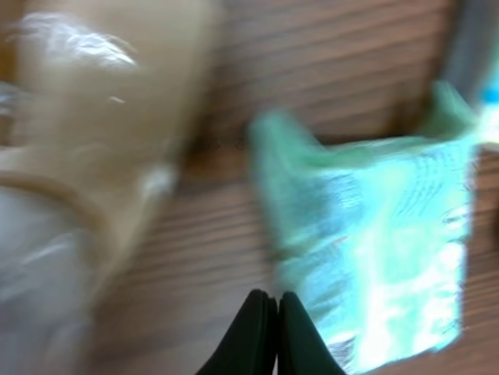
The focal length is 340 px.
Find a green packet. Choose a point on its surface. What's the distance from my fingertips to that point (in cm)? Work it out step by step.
Where the fingertips would meet: pixel (268, 308), depth ~ 9.5 cm
Green packet: pixel (367, 201), depth ~ 10.9 cm
Forward = object depth - fingertip depth = 10.9 - 9.5 = 1.4 cm
Right of the fingertips ~ 3.2 cm
Down from the fingertips ~ -2.9 cm
Straight-line distance = sqrt(forward**2 + right**2 + down**2) = sqrt(1.4**2 + 3.2**2 + (-2.9)**2) = 4.5 cm
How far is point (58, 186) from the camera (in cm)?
11.4
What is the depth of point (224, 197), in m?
0.129
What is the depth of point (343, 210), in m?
0.109
